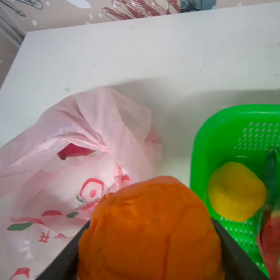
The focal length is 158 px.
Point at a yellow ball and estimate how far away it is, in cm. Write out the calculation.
Position in the image: (236, 191)
Edges: (215, 211), (254, 173)
Apparent span = √((254 - 215)² + (211 - 173)²) = 54 px
Real span ≈ 6.8 cm
Depth = focal length × real span / apparent span = 158 × 6.8 / 54 = 19.9 cm
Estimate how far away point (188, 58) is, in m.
0.357
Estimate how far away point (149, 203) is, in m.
0.068
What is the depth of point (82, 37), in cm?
45.8
